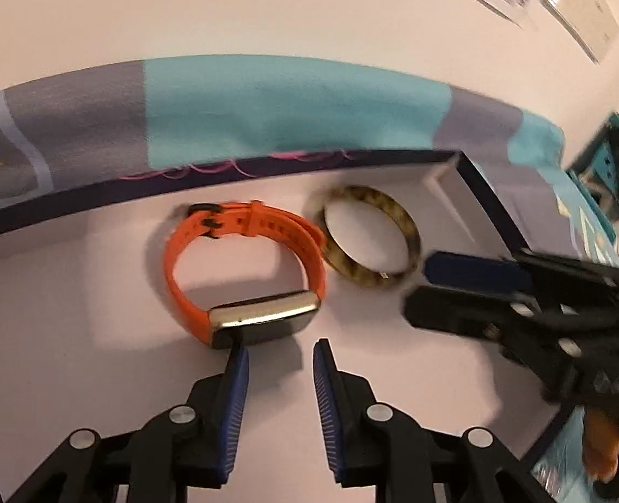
The orange watch at 246,269 and the surface at 434,41: distance, in centimeters? 24.0 cm
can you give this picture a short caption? robot gripper reaching for wristwear in a box
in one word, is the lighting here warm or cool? warm
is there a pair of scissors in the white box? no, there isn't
At what distance from the camera does the surface at 298,162 appear, in centimeters? 16.1 cm
Where along the depth axis is the surface at 215,300, counting from the camera, in centimeters? 13.5 cm
Give me the depth of the orange watch at 246,269. Report lengths in centimeters. 14.7 cm
